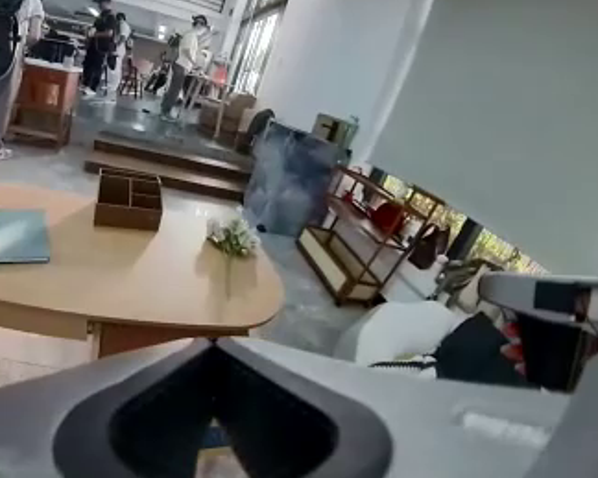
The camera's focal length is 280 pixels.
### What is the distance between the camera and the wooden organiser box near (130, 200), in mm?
665 millimeters

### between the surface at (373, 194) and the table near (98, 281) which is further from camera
The surface at (373, 194)

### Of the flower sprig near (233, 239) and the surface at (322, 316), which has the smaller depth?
The flower sprig near (233, 239)

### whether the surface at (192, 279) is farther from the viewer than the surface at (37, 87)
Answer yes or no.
No

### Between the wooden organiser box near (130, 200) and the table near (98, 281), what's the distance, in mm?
282 millimeters

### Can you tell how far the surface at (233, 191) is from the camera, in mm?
2375 millimeters

